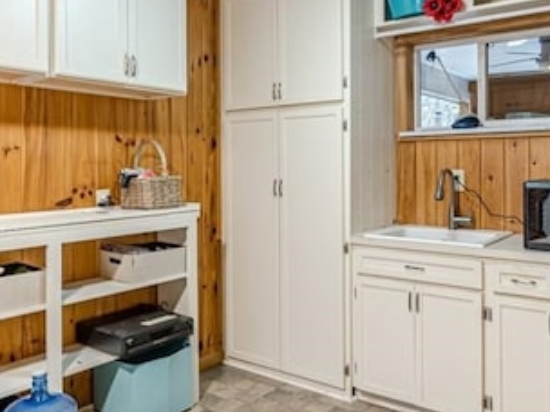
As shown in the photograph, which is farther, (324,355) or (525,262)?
(324,355)

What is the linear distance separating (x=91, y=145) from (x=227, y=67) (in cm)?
106

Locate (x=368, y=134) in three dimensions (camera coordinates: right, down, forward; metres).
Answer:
(0.53, -0.41, 3.26)

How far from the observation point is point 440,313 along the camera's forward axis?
2879 mm

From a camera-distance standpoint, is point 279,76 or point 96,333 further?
point 279,76

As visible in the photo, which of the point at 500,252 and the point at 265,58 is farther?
the point at 265,58

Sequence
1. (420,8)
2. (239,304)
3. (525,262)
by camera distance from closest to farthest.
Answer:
(525,262) < (420,8) < (239,304)

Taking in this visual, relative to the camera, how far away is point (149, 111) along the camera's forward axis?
329cm

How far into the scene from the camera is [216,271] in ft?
12.4

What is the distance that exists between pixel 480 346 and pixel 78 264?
201cm

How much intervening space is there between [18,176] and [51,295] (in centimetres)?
61

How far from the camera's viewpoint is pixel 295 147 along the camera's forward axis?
3361 mm

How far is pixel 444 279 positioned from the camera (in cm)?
285

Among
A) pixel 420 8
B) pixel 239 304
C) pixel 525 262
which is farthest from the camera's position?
pixel 239 304

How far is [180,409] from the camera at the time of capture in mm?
3062

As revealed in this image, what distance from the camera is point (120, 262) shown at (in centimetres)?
291

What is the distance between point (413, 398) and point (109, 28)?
2.36 m

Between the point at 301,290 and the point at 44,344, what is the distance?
1393 mm

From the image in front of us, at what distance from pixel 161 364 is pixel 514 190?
2.05 m

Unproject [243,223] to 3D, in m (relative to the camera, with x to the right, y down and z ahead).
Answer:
(-0.20, 0.10, 3.65)

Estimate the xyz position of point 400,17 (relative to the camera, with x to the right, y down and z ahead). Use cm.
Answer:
(71, -107, 318)

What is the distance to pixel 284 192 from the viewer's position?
3.43m

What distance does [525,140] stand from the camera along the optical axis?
3031 mm
